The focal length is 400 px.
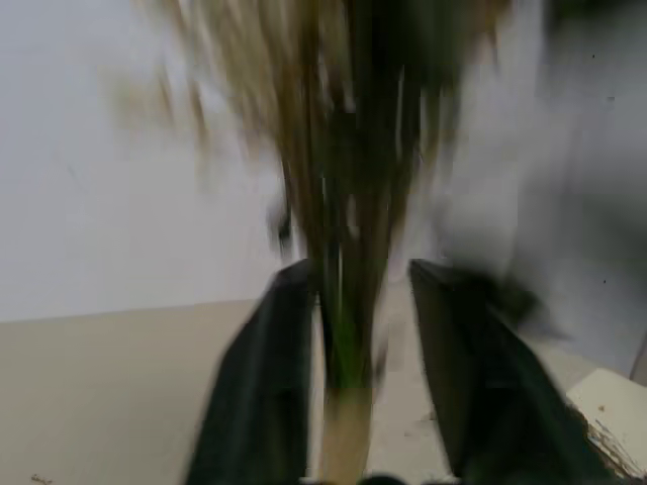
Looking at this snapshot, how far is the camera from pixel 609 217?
2.720ft

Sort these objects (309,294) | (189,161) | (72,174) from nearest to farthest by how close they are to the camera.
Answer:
(309,294), (72,174), (189,161)

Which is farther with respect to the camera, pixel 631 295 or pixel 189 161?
pixel 631 295

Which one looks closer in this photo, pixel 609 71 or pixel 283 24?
pixel 283 24

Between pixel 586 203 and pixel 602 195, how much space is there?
32 mm

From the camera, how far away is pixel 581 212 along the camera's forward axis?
847mm

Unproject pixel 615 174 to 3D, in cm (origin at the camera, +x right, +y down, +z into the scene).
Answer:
(60.3, -14.8, 81.1)

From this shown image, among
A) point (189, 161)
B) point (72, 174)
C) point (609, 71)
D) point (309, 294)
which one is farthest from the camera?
point (609, 71)

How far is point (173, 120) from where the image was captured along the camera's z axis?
18.91 inches

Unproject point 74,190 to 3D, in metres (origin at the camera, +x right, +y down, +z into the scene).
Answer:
(-0.281, -0.062, 0.440)

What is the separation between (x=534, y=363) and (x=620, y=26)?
3.281 ft

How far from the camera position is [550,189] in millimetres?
859

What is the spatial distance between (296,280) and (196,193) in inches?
18.51

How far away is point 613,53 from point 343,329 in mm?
980

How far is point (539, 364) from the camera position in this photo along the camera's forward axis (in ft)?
0.244

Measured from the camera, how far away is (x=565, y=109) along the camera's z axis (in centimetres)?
81.7

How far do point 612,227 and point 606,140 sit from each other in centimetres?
18.3

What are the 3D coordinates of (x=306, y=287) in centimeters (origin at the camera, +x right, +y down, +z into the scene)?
(-0.4, 1.0, 9.1)

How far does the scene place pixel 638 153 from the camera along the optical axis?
0.791 meters

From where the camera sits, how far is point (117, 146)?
0.452 meters

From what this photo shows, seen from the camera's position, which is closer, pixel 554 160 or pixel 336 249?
pixel 336 249

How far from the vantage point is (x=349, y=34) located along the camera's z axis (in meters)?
0.092

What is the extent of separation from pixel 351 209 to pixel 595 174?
3.068 ft
